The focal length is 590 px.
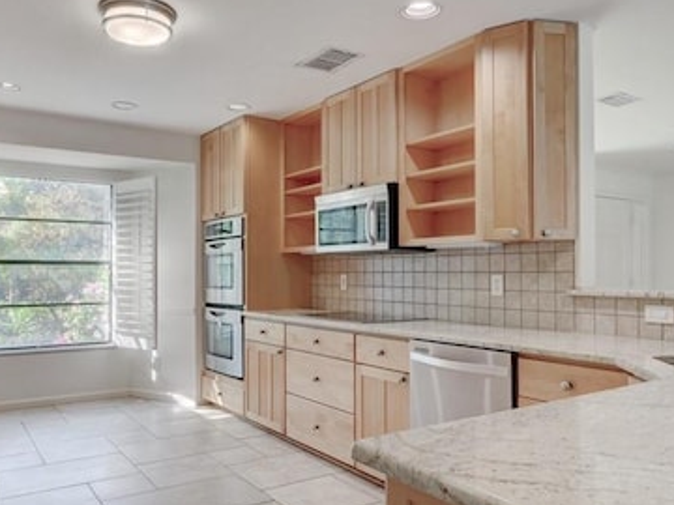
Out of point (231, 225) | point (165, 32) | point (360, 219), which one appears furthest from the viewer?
point (231, 225)

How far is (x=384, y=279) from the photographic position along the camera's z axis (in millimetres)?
4338

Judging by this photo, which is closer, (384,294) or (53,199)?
(384,294)

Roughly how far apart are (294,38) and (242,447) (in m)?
2.63

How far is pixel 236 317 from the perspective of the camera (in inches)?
186

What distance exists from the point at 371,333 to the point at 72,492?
72.7 inches

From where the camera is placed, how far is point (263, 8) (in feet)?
9.11

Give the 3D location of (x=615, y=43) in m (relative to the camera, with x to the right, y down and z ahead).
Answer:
(1.52, -1.14, 3.36)

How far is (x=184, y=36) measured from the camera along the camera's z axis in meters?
3.10

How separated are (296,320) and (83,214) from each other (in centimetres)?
279

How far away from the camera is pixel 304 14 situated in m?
2.86

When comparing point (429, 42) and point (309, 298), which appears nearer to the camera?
point (429, 42)

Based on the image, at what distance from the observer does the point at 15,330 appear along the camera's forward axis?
5.13m

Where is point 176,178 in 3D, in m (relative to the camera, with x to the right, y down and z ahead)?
(-1.51, -0.69, 5.49)

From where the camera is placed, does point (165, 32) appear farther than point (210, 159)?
No

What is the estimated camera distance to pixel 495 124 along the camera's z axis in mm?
3050

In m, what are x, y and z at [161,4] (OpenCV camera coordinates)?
(-0.81, -1.13, 2.68)

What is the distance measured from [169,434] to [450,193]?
8.60 ft

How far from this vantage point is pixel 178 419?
466cm

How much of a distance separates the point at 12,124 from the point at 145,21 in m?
2.32

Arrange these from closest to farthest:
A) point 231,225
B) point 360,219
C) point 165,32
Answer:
point 165,32, point 360,219, point 231,225

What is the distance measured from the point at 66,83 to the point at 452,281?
281 centimetres

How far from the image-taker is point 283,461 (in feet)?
12.1
